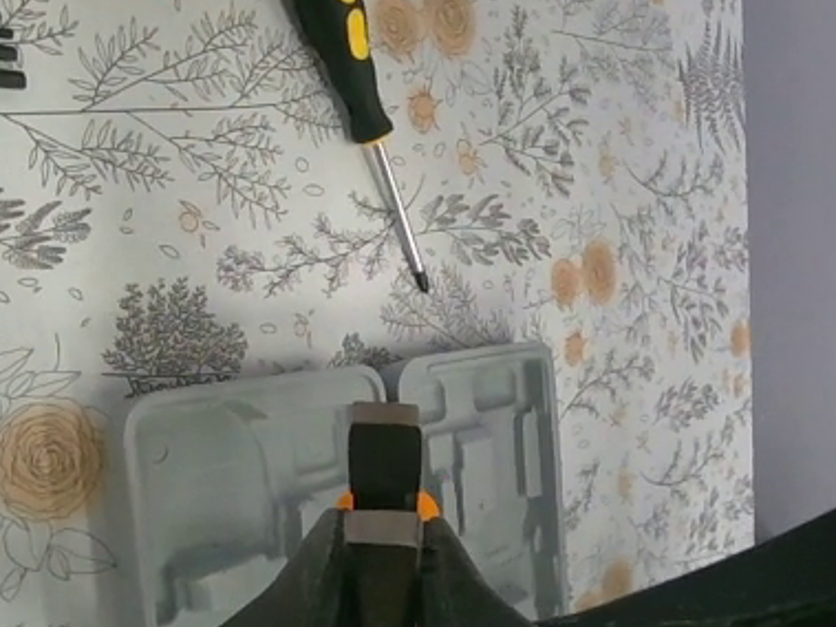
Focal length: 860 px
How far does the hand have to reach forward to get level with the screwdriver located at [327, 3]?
The screwdriver located at [327, 3] is 25.5 centimeters ahead.
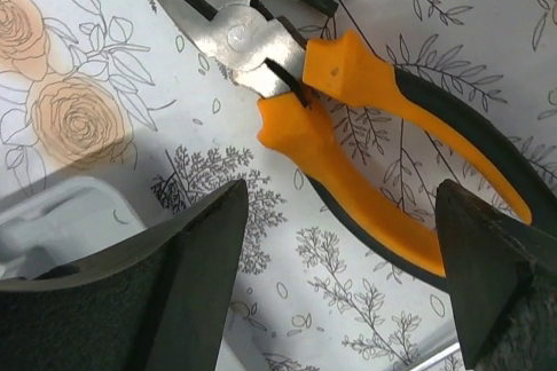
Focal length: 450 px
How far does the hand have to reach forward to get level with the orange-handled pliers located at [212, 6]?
The orange-handled pliers located at [212, 6] is 3.2 centimeters ahead.
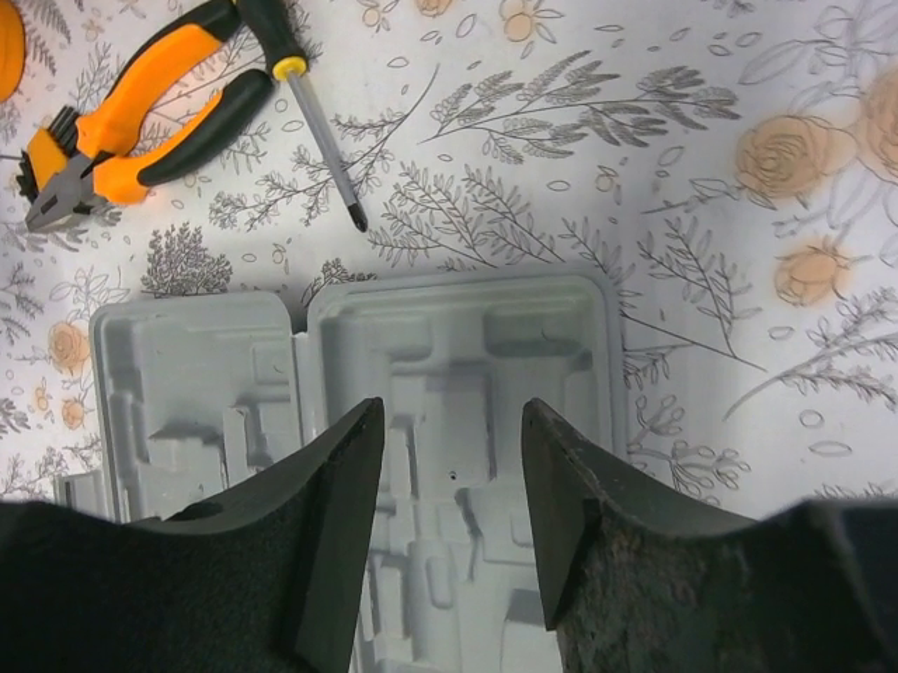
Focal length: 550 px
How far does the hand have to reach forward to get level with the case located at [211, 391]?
The case located at [211, 391] is 7.0 centimeters ahead.
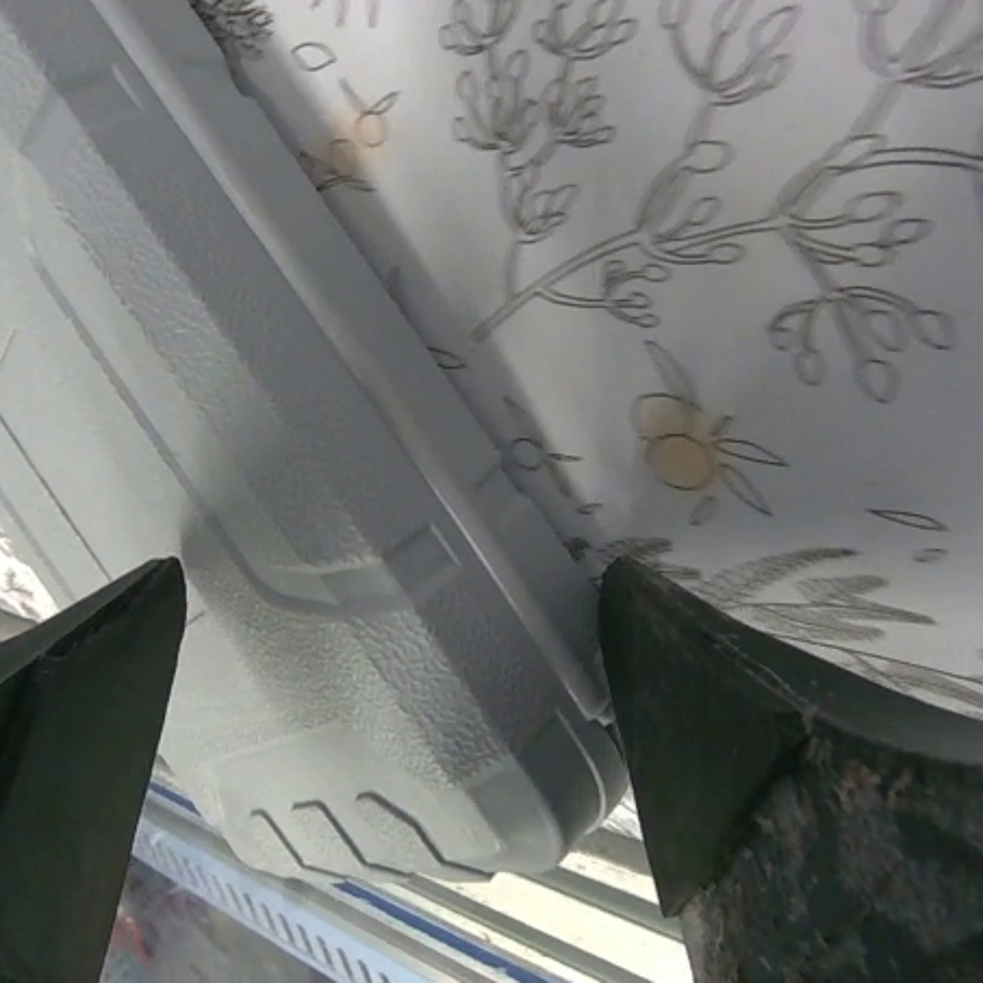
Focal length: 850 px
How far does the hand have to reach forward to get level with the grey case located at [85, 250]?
The grey case located at [85, 250] is 3.6 centimeters ahead.
